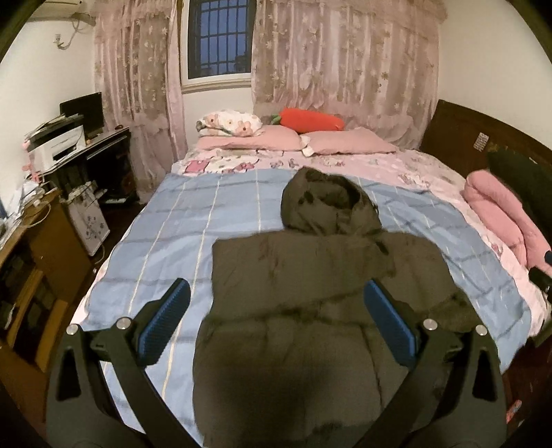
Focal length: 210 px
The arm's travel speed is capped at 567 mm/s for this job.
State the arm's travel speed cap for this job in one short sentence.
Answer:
The arm's travel speed is capped at 567 mm/s.
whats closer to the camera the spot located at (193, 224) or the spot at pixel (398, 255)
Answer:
The spot at pixel (398, 255).
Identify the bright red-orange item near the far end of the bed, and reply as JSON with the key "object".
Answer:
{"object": "pillow or cushion"}
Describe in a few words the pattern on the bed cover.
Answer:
Dark leaf- or butterfly-like shapes on pale blue
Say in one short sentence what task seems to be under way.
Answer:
The robot seems to be handling or folding a dark jacket laid out on a bed.
